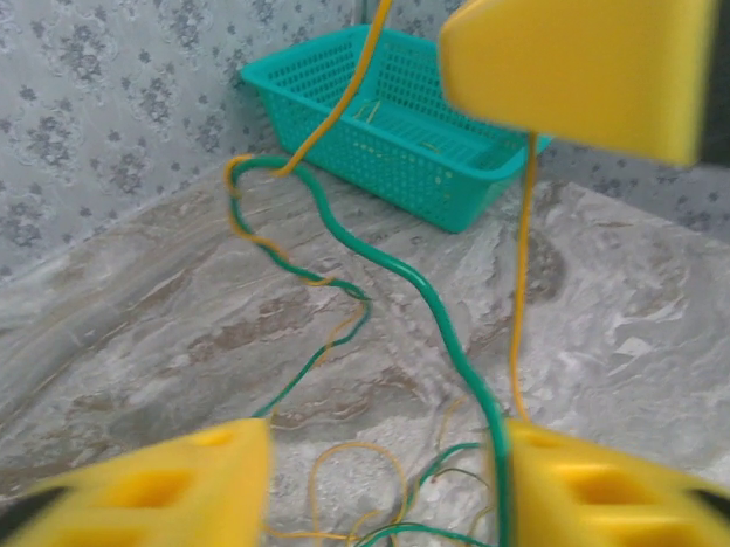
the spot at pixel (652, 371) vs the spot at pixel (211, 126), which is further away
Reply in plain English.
It would be the spot at pixel (211, 126).
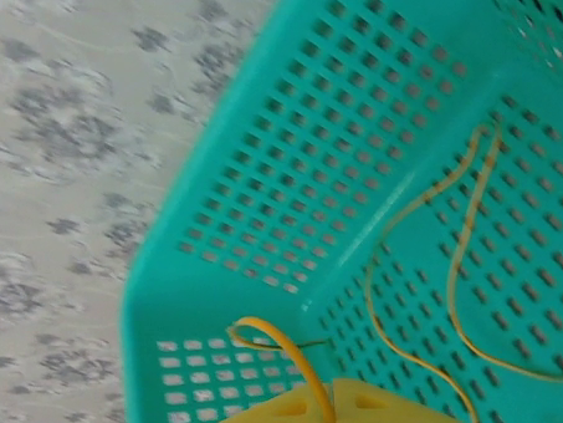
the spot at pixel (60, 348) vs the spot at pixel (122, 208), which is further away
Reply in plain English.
It would be the spot at pixel (60, 348).
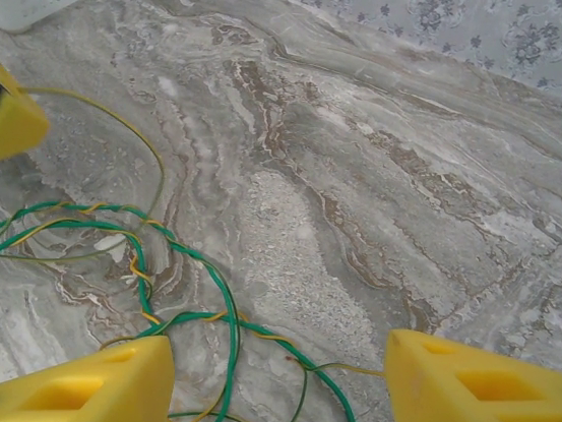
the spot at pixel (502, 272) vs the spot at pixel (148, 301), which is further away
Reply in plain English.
It would be the spot at pixel (502, 272).
